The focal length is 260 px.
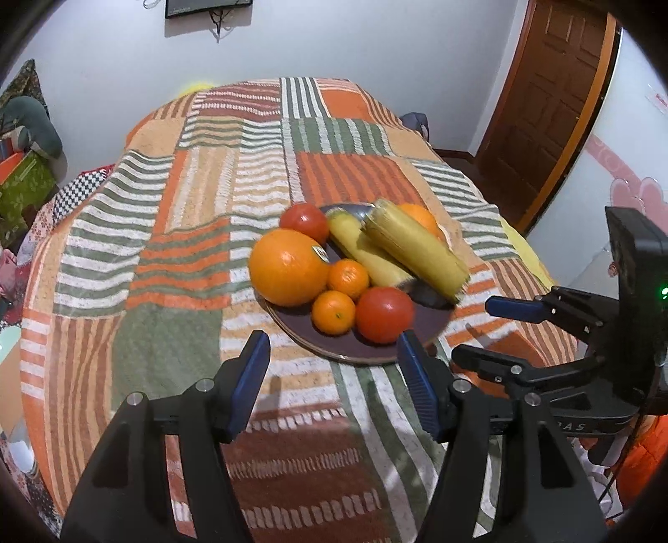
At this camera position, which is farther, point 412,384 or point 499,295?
point 499,295

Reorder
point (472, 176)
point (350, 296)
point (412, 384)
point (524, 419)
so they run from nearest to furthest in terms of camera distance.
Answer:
point (524, 419)
point (412, 384)
point (350, 296)
point (472, 176)

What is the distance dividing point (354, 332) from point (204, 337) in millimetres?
126

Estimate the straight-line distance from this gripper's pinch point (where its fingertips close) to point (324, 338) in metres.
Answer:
0.071

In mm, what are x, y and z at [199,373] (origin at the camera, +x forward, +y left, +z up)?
(166, 105, -80)

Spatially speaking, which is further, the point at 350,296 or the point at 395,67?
the point at 395,67

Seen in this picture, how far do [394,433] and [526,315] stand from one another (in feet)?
0.449

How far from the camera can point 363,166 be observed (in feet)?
1.301

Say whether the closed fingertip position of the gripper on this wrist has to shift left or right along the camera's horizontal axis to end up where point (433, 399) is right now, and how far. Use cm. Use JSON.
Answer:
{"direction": "right", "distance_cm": 3.3}

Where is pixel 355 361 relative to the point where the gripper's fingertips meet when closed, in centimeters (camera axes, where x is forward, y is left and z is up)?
(5.3, -1.6, -3.4)

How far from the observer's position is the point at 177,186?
12.23 inches

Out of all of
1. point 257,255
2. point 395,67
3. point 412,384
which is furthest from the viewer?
point 395,67

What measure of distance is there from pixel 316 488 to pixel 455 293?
184 millimetres

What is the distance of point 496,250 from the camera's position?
1.055 feet

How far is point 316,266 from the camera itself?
0.192 metres

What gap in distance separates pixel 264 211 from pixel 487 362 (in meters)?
0.276

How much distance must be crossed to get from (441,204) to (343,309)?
0.265 meters

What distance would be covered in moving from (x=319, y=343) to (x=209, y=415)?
0.434 feet

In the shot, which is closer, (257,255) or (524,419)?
(524,419)

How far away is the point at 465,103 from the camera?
1.510 m

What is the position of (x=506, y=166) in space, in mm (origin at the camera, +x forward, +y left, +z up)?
(1625, -1390, 839)

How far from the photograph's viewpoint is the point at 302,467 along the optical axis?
12.9cm

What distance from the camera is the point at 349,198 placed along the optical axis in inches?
13.02

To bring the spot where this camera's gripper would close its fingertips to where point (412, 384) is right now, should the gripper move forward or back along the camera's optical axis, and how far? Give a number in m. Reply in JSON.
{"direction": "back", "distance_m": 0.039}

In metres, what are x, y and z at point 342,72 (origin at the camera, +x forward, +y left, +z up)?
(1.115, -0.038, 1.085)

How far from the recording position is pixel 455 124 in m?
1.662

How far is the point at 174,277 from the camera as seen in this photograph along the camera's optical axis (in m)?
0.225
